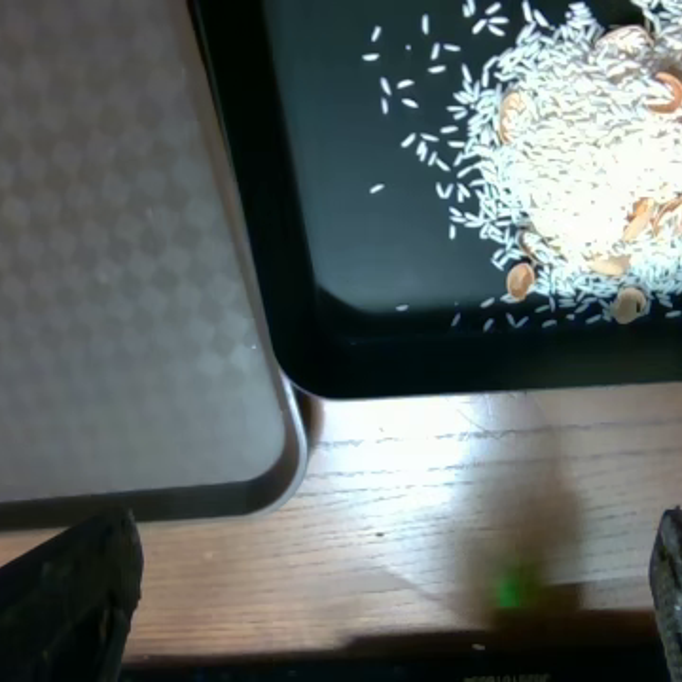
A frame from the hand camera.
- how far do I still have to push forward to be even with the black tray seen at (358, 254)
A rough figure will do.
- 18 centimetres
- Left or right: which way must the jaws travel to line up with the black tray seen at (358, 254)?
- left
